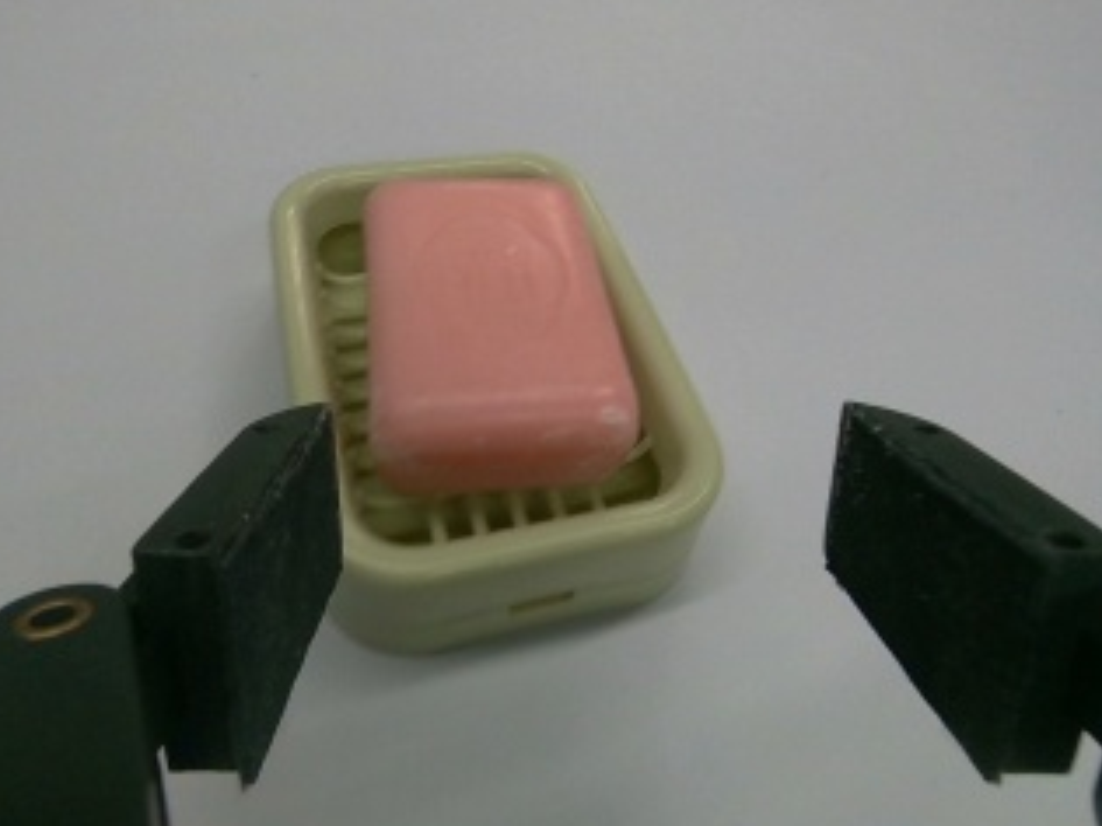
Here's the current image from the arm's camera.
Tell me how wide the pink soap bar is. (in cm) 5.1
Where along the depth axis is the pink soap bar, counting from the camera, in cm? 14.8
